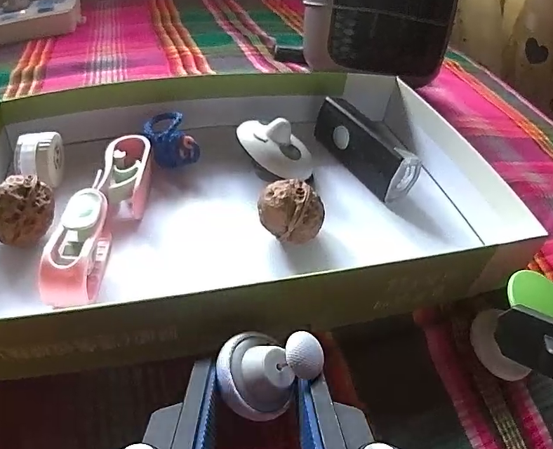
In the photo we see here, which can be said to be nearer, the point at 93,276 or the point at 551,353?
the point at 551,353

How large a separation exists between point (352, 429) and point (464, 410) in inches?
3.24

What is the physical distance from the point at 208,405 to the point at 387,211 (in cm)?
15.0

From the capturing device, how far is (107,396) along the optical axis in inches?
5.04

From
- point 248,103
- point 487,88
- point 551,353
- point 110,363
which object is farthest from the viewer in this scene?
point 487,88

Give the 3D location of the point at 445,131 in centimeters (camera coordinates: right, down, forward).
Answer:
(9.5, -5.3, 22.7)

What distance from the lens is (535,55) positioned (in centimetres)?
64.0

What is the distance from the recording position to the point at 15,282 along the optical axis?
15.1 cm

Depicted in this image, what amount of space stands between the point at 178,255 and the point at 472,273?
0.121 metres

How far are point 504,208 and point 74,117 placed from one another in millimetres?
228

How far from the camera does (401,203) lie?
22.1 centimetres

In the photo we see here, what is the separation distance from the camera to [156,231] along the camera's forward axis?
0.600 ft

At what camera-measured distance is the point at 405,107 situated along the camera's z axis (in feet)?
0.850

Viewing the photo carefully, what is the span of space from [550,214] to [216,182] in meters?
0.213

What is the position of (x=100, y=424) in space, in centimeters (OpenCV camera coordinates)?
(-5.6, 6.4, 12.0)

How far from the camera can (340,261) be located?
186 millimetres

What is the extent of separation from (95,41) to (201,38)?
9.9 centimetres

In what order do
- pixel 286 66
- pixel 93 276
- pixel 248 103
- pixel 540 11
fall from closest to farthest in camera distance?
pixel 93 276 → pixel 248 103 → pixel 286 66 → pixel 540 11

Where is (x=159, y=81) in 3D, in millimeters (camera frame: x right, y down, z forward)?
(-62, -78, 219)

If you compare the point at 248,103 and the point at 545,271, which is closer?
the point at 545,271

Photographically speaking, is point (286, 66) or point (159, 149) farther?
point (286, 66)

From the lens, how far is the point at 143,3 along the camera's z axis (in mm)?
453

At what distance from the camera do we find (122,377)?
0.134 meters
